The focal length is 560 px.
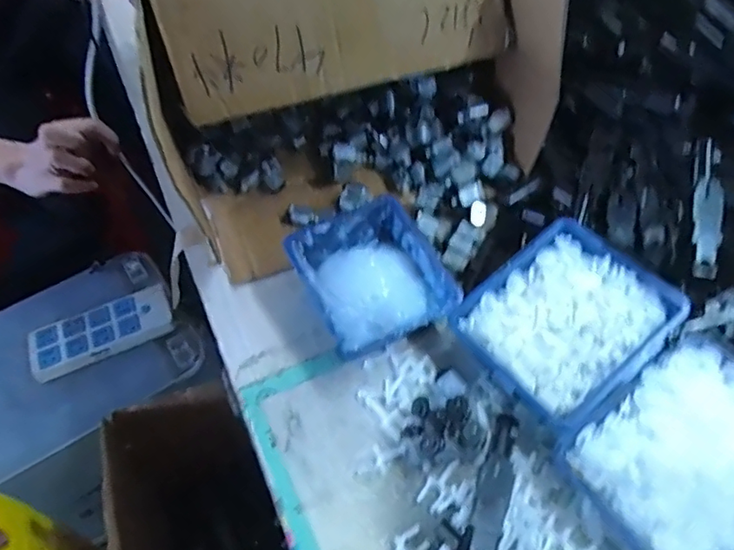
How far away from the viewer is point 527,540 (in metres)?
0.370

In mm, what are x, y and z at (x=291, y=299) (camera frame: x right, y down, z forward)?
(-68, 22, 504)

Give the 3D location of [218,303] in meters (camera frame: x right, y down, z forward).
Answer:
(-0.132, 0.025, 0.502)

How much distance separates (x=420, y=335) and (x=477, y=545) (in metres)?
0.178

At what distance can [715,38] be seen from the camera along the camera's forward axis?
1.677ft

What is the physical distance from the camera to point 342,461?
420 millimetres

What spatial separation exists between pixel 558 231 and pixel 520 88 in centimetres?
15.8

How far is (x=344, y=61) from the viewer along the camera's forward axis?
486 mm

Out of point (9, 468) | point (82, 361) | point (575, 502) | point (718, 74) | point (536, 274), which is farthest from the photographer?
point (82, 361)

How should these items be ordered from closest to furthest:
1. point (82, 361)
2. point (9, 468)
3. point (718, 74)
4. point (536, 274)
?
1. point (536, 274)
2. point (718, 74)
3. point (9, 468)
4. point (82, 361)

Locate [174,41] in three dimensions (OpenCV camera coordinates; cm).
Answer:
(-15.0, -18.3, 44.1)

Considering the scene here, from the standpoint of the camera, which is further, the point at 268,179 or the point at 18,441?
the point at 18,441

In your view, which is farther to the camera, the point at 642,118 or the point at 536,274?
the point at 642,118

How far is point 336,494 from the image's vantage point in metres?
0.406

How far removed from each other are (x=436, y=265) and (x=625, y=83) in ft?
0.862

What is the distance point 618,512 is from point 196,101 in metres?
0.426

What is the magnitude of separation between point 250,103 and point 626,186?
33.9cm

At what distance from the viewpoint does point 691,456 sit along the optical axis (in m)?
0.349

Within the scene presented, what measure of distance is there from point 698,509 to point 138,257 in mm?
957

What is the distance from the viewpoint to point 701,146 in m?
0.486

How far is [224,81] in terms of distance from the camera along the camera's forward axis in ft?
1.535

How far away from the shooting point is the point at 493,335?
431mm
